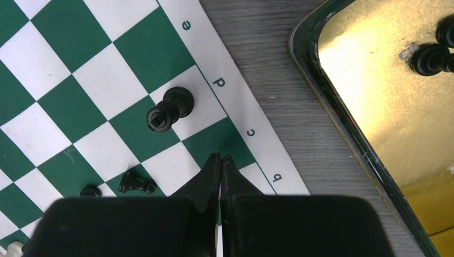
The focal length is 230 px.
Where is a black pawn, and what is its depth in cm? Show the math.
Position in the image: (129, 184)
Edges: (121, 179), (152, 193)
Size in pixels = √((152 - 121)² + (193 - 179)²) = 34 px
True size ≈ 2.4 cm
Distance from the camera = focal length × true size / size in pixels = 230 × 2.4 / 34 = 16.2 cm
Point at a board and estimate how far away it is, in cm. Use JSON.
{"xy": [97, 54], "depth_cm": 14.3}
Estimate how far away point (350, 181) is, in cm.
15.5
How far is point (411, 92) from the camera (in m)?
0.129
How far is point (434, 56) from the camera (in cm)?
11.3
